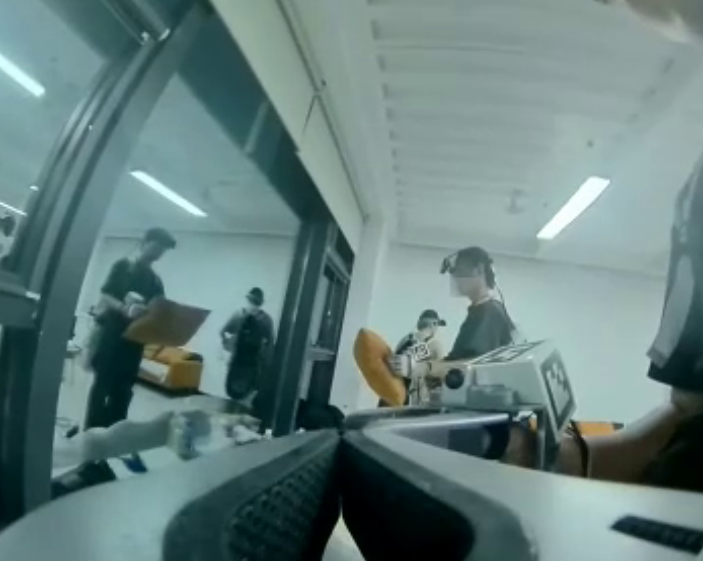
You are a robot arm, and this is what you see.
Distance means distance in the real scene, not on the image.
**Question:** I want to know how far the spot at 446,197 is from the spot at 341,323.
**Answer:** 5.8 feet

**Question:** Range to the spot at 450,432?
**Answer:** 0.5 feet

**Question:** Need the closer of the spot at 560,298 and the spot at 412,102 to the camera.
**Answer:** the spot at 412,102

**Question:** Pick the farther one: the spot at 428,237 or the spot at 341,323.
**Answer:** the spot at 428,237

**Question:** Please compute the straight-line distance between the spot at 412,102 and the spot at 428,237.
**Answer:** 7.3 feet

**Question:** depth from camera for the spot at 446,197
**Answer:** 10.5 feet

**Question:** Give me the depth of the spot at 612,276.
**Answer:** 11.9 feet

